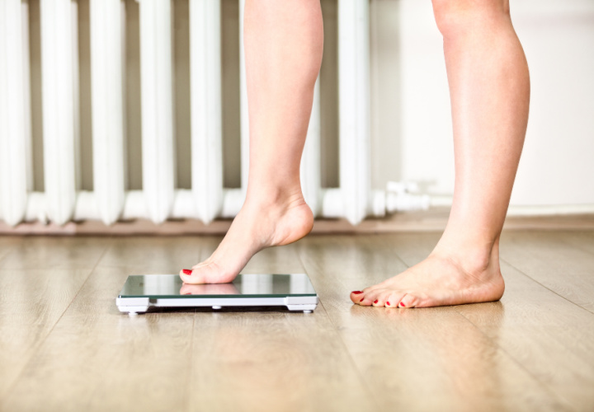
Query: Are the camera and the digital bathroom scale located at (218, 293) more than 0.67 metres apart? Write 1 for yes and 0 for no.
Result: 1
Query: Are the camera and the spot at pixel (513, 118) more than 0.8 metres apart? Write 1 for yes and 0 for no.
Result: 1
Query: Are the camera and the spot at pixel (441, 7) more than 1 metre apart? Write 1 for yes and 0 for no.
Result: 1
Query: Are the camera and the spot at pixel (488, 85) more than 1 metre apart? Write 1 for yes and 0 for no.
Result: 1
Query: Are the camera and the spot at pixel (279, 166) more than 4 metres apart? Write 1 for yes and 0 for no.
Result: 0
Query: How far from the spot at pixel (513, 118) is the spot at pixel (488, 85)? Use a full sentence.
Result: The actual distance between the spot at pixel (488, 85) and the spot at pixel (513, 118) is close to 0.064 metres.
